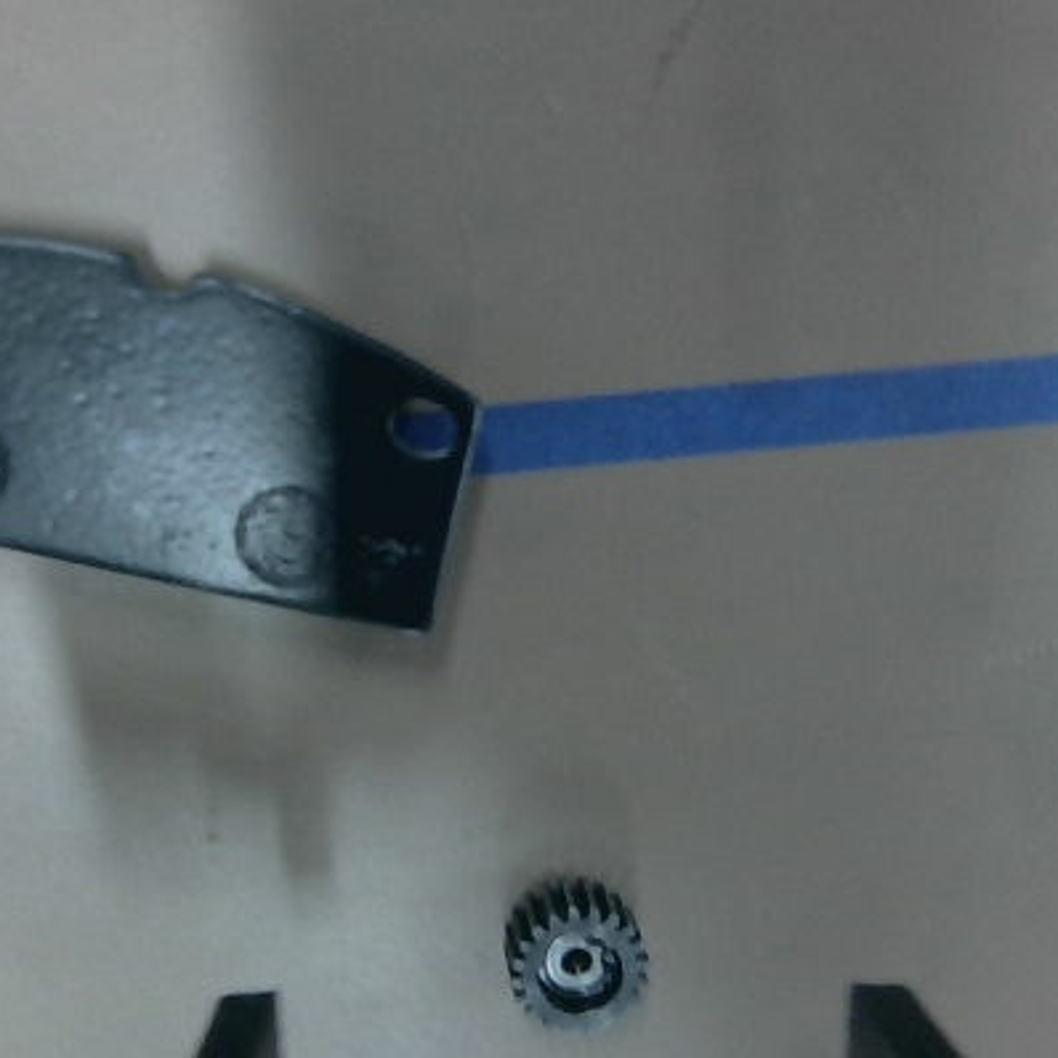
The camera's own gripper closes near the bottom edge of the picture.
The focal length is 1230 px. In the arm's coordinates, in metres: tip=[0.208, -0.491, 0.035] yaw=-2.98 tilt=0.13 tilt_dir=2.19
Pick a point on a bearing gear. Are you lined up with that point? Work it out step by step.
Bearing gear: at (572, 934)
Going straight down, the gripper lands at: (532, 923)
Gap right in the image: about 0.007 m
Gap up in the image: about -0.002 m
Image right, in the arm's axes = (cos(yaw), sin(yaw)) = (cos(-2.98), sin(-2.98)) = (-0.987, -0.161)
Image up, in the arm's axes = (-sin(yaw), cos(yaw)) = (0.161, -0.987)
Move = gap right * image right + gap up * image up = 0.007 * (-0.987, -0.161) + (-0.002) * (0.161, -0.987) = (-0.007, 0.001) m
New position = tip + move = (0.208, -0.491) + (-0.007, 0.001) = (0.201, -0.490) m
Distance to move = sqrt((-0.007)^2 + 0.001^2) = 0.007 m
Lined up (within 0.02 m)? 0.007 < 0.02, so yes
